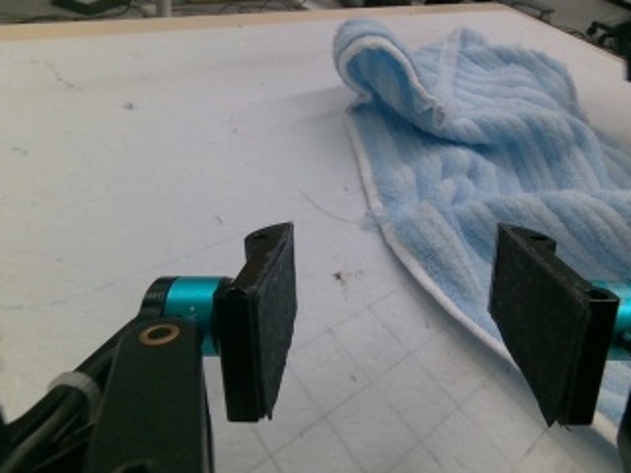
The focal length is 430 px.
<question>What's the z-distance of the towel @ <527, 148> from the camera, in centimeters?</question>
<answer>24.5 cm</answer>
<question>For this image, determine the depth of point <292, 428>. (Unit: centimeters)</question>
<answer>12.9 cm</answer>
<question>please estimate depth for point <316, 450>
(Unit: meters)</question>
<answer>0.125 m</answer>
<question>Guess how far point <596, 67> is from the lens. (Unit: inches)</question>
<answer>17.0 in</answer>
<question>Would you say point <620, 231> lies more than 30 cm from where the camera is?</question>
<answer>nope</answer>
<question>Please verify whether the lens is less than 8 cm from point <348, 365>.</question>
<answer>nope</answer>
